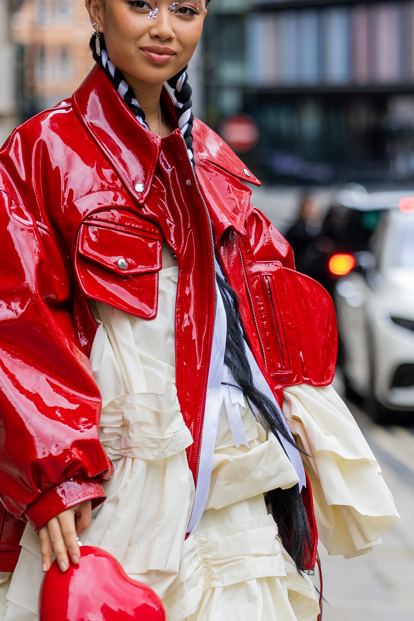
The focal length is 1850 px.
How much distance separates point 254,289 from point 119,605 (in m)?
0.66

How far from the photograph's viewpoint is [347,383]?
52.4 feet

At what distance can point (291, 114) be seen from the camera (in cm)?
7934

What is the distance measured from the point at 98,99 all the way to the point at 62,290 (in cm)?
34

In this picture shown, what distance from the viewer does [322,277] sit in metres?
15.6

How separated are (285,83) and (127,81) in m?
77.5

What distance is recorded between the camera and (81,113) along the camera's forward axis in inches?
120

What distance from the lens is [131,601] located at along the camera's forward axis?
2773 millimetres

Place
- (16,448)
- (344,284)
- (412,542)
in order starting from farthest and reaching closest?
(344,284) → (412,542) → (16,448)

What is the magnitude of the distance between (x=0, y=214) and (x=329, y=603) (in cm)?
398

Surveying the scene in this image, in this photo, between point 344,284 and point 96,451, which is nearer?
point 96,451

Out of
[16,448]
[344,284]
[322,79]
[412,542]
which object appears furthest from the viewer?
[322,79]

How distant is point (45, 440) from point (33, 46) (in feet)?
203

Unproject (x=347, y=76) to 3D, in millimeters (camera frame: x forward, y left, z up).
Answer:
(76574, -5706, 9538)

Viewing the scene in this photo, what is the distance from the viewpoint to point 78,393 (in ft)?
9.46

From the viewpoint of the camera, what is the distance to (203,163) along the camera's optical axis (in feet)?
10.4

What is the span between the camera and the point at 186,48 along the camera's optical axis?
3097mm

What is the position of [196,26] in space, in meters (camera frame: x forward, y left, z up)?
(3.10, 0.02, 0.47)

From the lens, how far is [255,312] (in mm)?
3153

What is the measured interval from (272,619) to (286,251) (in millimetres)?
645

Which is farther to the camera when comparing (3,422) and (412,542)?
(412,542)

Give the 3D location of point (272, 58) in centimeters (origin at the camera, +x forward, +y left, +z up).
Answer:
(8069, -282, 1081)

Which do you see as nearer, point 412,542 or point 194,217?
point 194,217
